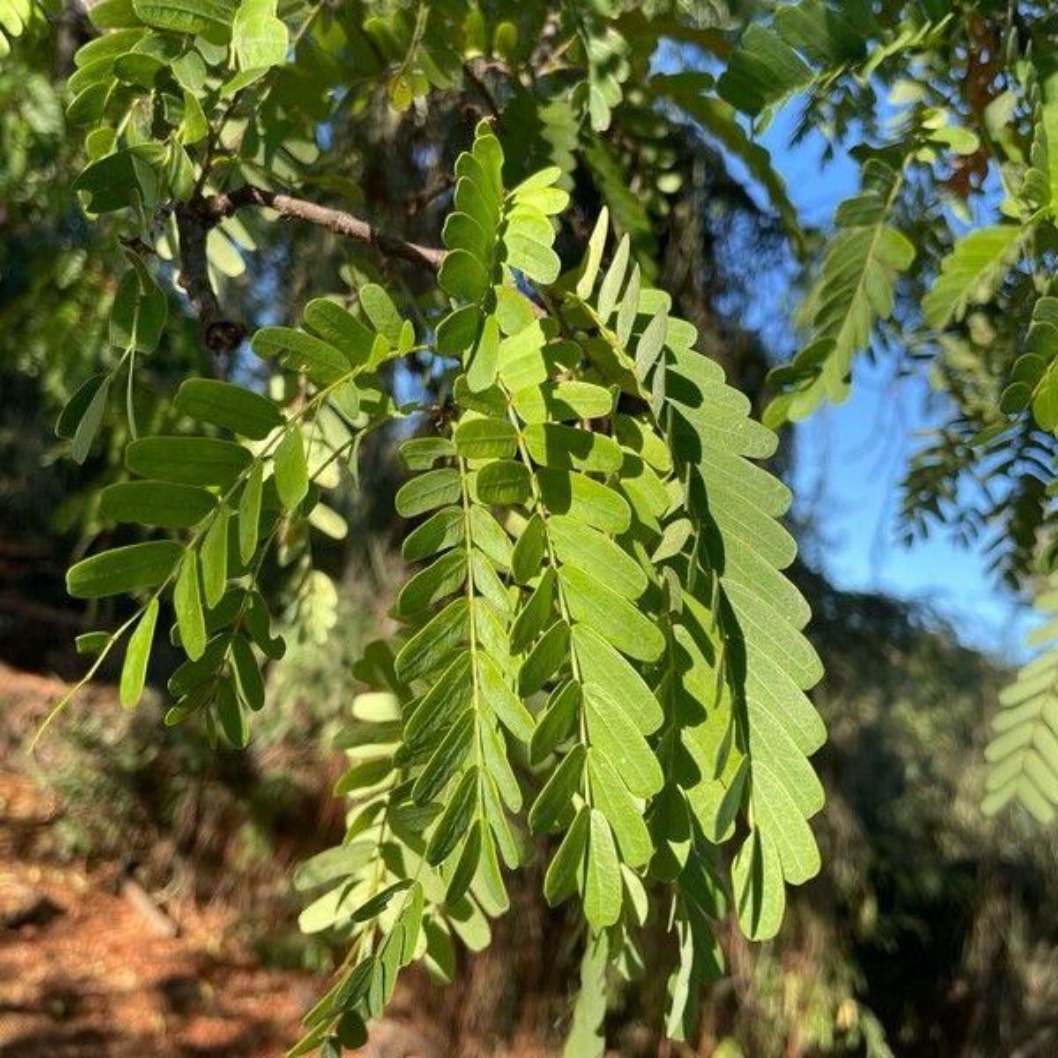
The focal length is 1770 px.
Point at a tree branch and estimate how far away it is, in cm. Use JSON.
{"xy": [321, 221], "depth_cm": 32.4}
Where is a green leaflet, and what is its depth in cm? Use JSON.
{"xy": [187, 461], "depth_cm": 28.6}
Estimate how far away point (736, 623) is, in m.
0.29
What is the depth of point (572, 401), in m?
0.28
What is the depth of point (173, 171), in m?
0.30
